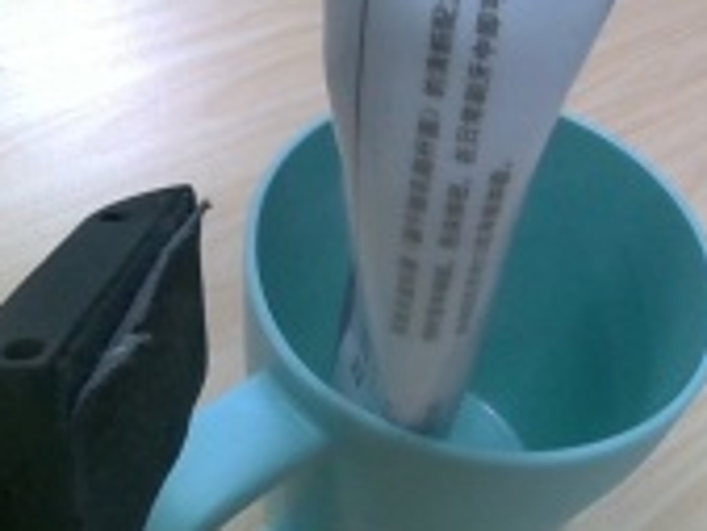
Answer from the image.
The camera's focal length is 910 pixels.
Question: Distance to the point at 629,390 exceeds distance to the point at 18,436 by how much?
Answer: 11.7cm.

Question: How far are the point at 545,336 and the point at 621,181 from each other?
Answer: 5.0cm.

Question: What's the range from the camera to the point at 248,31?
Answer: 35.7cm.

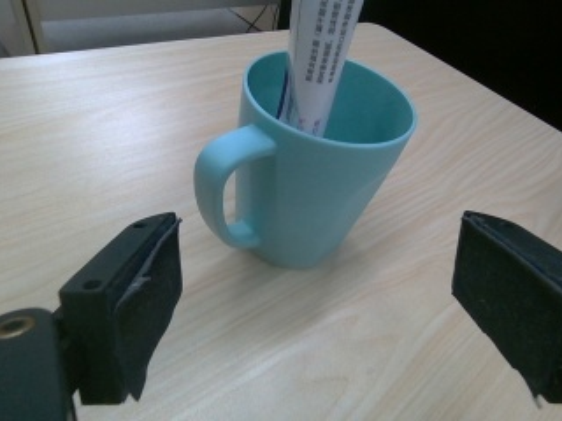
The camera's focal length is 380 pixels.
Question: Distance to the point at 418,132 exceeds distance to the point at 380,162 by how much?
Answer: 21.1cm.

Question: How far are the point at 422,371 and the point at 123,390 from each other?
Answer: 18.0cm.

Question: What's the range from the camera to the point at 422,371?
Answer: 20.4cm.

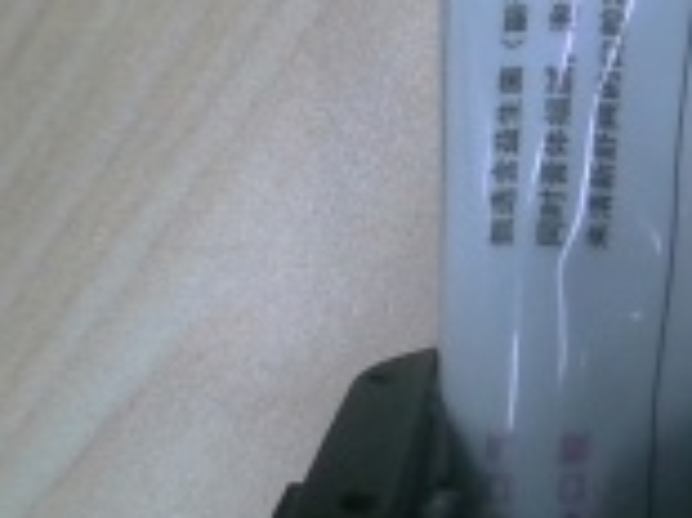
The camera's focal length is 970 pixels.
Question: Distance to the point at 314,60 exceeds distance to the point at 609,265 by how much?
Answer: 3.7cm.

Question: How far are the point at 243,243 and the point at 377,435 from each other?
Answer: 4.2cm.

Question: What's the range from the camera to the point at 220,100?
Answer: 11.5cm.

